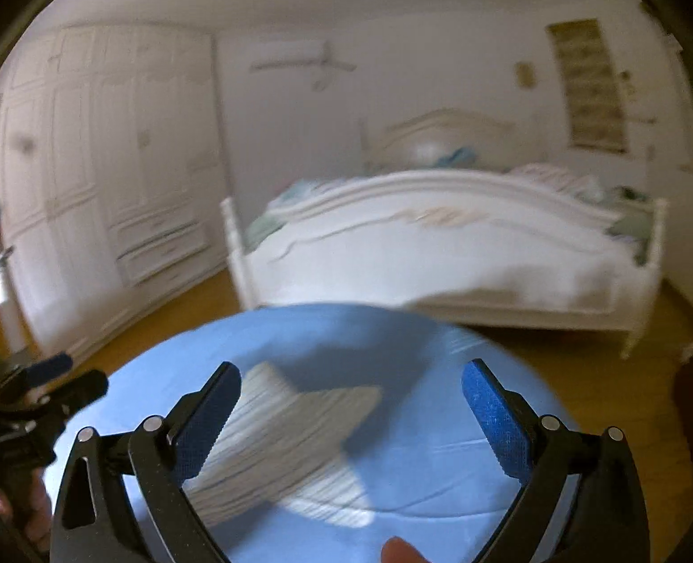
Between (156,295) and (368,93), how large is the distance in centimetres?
290.7

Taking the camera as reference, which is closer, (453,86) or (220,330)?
(220,330)

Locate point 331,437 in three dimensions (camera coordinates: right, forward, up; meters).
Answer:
(-0.013, 0.205, -0.130)

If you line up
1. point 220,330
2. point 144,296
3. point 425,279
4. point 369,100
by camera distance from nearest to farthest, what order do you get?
point 220,330 → point 425,279 → point 144,296 → point 369,100

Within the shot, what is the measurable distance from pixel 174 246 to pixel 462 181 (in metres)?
2.195

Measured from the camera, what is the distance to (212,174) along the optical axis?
90.74 inches

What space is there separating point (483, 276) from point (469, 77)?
2.523 metres

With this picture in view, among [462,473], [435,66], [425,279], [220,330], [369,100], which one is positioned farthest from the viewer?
[369,100]

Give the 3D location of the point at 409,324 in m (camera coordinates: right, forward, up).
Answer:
(0.078, 0.332, -0.053)

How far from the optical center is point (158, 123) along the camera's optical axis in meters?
1.634

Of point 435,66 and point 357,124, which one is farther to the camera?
point 357,124

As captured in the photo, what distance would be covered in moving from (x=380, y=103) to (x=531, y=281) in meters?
2.625

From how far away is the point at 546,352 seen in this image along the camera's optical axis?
931 mm

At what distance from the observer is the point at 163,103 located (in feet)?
5.289

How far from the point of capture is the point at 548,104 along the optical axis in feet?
5.927

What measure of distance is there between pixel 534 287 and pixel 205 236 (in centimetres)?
251.9

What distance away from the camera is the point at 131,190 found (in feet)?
5.104

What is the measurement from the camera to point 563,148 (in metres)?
1.924

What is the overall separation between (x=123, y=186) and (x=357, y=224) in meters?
1.850

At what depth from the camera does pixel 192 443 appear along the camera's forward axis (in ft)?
0.206

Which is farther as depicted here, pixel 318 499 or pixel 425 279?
pixel 425 279

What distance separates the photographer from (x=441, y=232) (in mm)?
905

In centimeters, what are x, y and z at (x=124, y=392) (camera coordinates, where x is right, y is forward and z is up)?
(-28.9, 25.1, -14.1)
